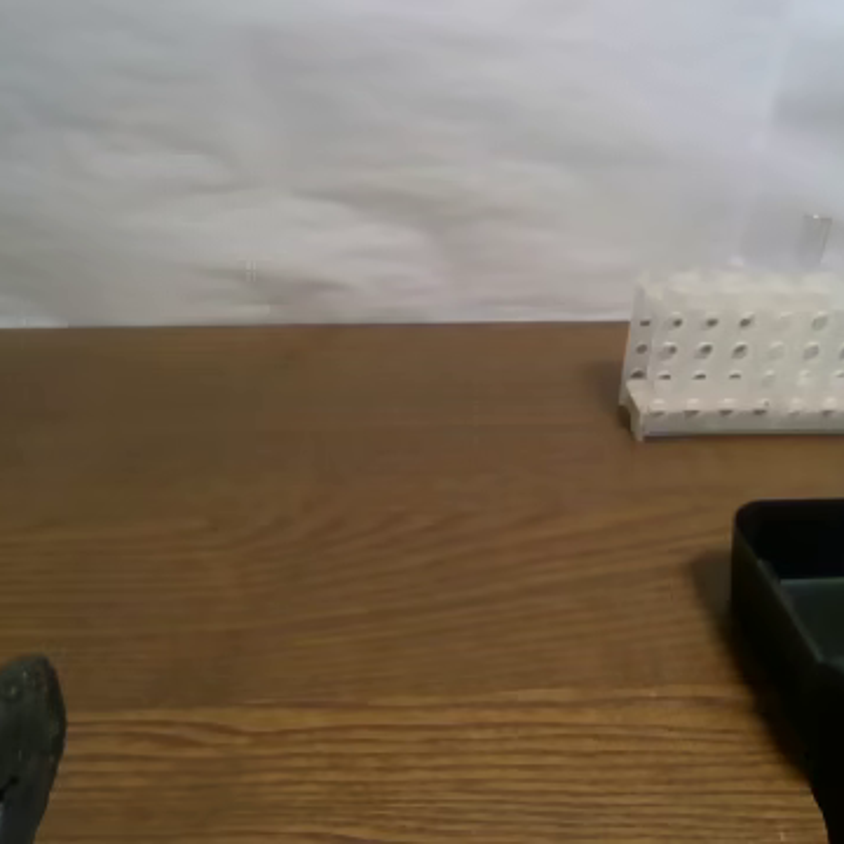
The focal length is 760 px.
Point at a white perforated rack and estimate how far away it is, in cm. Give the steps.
Location: (767, 352)
Edges: (786, 275), (786, 432)
Size in the image = 432 − 275 = 157 px
Physical size ≈ 9.8 cm
Distance = focal length × physical size / size in the image = 760 × 9.8 / 157 = 47.4 cm
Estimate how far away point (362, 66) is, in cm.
54.0
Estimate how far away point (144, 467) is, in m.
0.456
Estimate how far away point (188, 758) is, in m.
0.286
